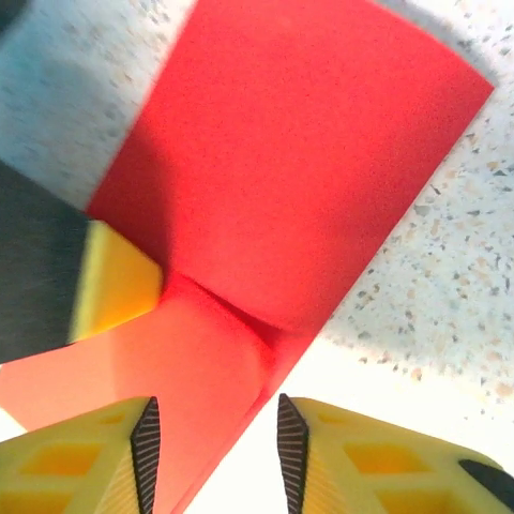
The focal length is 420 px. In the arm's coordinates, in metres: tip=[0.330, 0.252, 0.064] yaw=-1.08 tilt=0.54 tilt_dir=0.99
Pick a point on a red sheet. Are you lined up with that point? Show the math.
Red sheet: pixel (298, 122)
Spot straight below the gripper: (260, 362)
Offset right in the picture ≈ 0.012 m
Offset up in the picture ≈ 0.081 m
Picture right, in the arm's axes = (cos(yaw), sin(yaw)) = (cos(-1.08), sin(-1.08)) = (0.471, -0.882)
Picture up, in the arm's axes = (-sin(yaw), cos(yaw)) = (0.882, 0.471)
Move = offset right * picture right + offset up * picture up = 0.012 * (0.471, -0.882) + 0.081 * (0.882, 0.471) = (0.077, 0.028) m
Goal = tip + move = (0.330, 0.252) + (0.077, 0.028) = (0.407, 0.280) m
Distance to move = sqrt(0.077^2 + 0.028^2) = 0.082 m
Lined up (within 0.02 m)? 0.082 >= 0.02, so no
